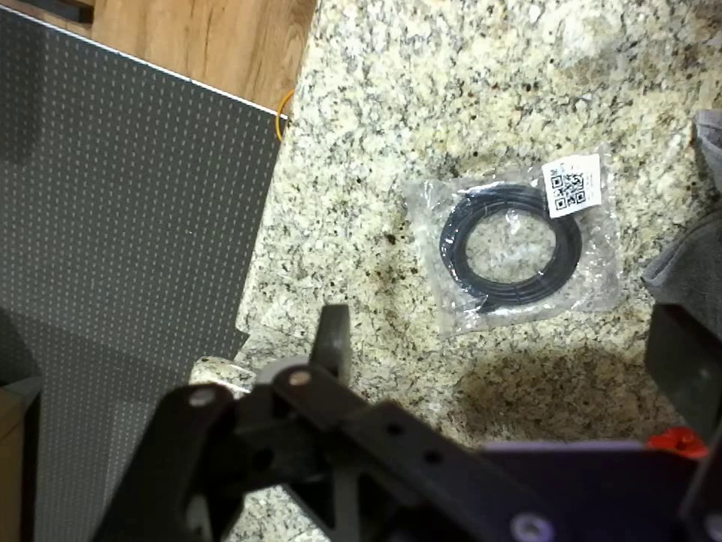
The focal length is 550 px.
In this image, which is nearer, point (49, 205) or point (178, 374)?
point (49, 205)

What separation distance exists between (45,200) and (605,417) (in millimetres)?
1629

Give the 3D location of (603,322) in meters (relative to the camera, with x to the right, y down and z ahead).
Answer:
(0.251, 0.053, 0.554)

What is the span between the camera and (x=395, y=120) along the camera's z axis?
0.509 metres

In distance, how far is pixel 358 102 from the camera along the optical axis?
1.671ft

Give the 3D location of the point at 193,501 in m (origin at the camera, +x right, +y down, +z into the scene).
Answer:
(-0.025, 0.034, 0.084)

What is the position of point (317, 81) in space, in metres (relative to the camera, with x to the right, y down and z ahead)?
(-0.039, -0.173, 0.509)

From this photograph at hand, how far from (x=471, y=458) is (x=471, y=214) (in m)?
0.440

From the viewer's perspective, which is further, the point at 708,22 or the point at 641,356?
the point at 641,356

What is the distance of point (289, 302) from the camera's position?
619 mm

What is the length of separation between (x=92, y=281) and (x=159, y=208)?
37.2 centimetres

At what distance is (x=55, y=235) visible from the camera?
1.709m

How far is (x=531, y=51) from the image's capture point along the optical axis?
461 millimetres

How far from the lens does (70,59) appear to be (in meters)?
1.454

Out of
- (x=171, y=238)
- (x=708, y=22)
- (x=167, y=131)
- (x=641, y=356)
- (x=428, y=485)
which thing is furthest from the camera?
(x=171, y=238)

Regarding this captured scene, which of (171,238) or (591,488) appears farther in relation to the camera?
(171,238)

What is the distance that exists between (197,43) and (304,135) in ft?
3.297

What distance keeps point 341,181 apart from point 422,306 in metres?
0.158

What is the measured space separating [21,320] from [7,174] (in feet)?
1.661

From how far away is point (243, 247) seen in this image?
1.605 meters

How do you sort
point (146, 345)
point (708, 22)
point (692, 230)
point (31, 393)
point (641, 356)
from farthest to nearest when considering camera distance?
point (31, 393) → point (146, 345) → point (641, 356) → point (692, 230) → point (708, 22)

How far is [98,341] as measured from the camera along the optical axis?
73.48 inches

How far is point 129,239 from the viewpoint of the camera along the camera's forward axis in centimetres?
166.6
